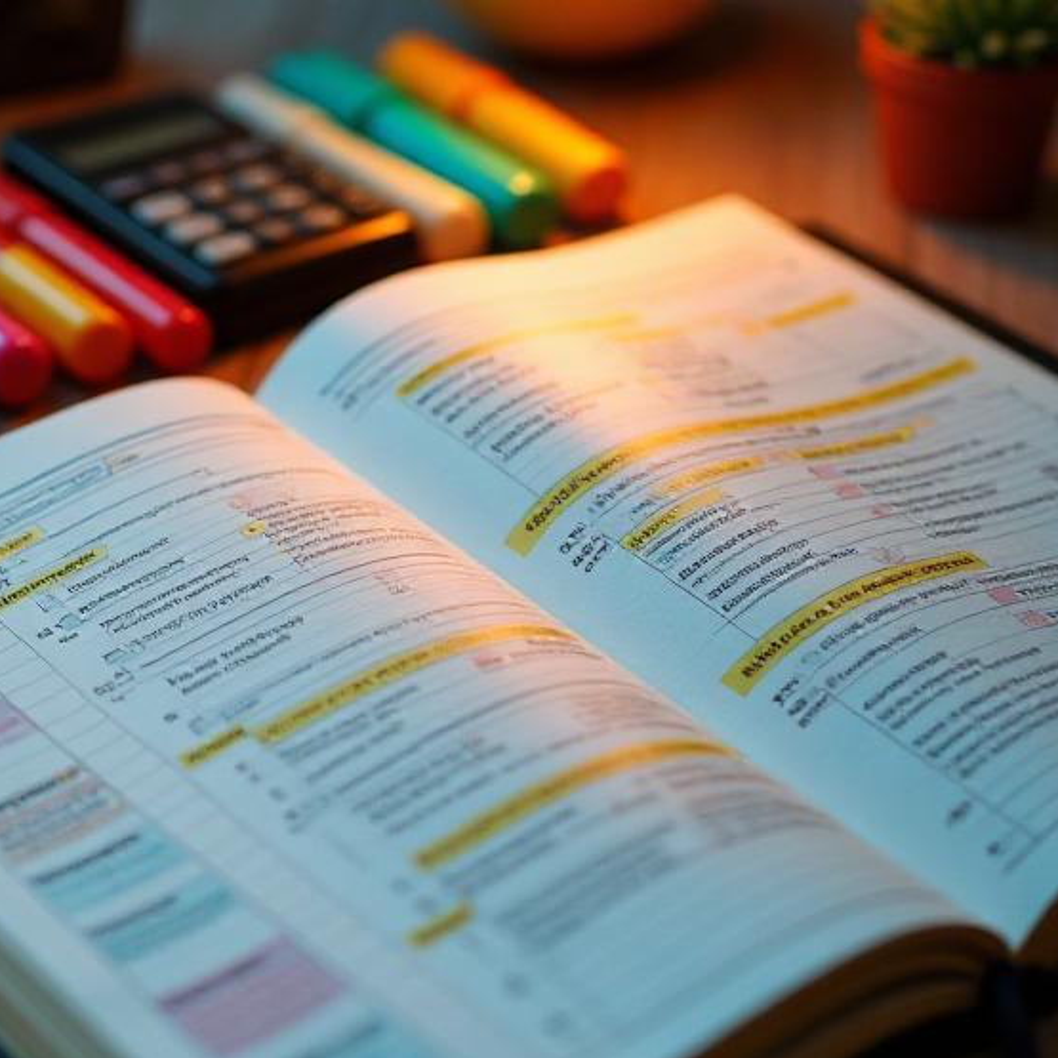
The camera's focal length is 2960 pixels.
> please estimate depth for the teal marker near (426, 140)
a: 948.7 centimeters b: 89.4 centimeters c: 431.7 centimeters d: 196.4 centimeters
b: 89.4 centimeters
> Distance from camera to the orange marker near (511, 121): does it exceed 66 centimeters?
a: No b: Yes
b: Yes
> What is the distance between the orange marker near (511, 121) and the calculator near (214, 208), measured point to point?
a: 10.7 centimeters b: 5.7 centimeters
a: 10.7 centimeters
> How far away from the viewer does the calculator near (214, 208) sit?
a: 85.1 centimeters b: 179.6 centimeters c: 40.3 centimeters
a: 85.1 centimeters
